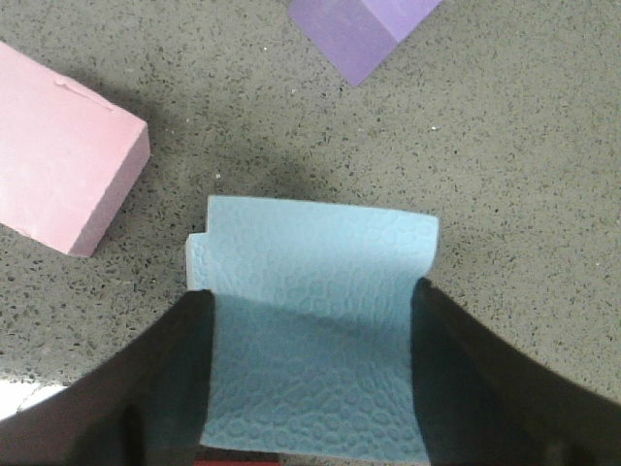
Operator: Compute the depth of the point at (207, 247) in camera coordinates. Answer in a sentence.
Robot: That's 11.9 centimeters.
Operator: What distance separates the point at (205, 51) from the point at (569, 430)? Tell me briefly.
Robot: About 25.2 centimeters apart.
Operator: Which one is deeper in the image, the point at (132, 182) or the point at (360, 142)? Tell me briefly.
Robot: Looks like the point at (360, 142).
